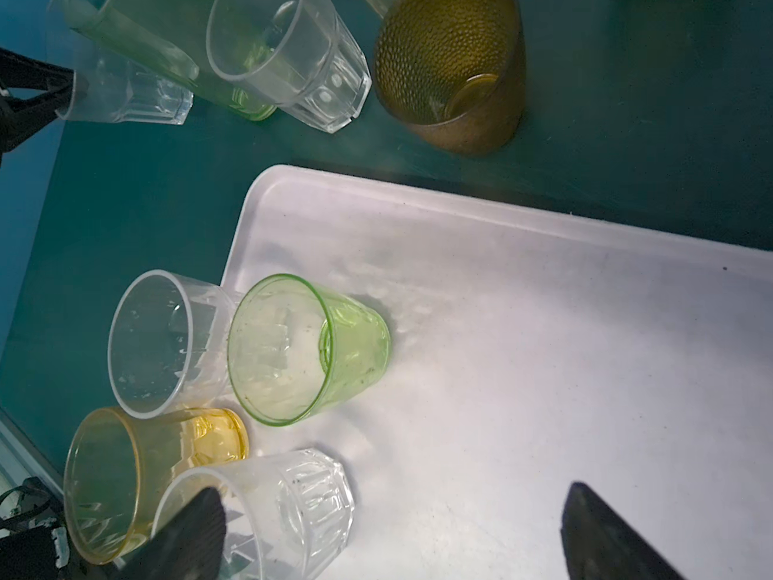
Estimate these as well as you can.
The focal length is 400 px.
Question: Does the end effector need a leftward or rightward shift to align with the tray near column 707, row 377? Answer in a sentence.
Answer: The tray near column 707, row 377 lies to the gripper's right.

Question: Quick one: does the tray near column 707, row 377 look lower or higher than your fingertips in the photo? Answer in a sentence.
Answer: The tray near column 707, row 377 is higher in the photo.

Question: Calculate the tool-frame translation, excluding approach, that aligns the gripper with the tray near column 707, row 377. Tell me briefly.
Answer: Move 15.0 centimeters to the right and 2.9 centimeters down.

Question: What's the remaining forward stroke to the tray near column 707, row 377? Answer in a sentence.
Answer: Ignoring sideways offset, the tray near column 707, row 377 is ahead of the fingertips along the tool axis by 8.7 centimeters.

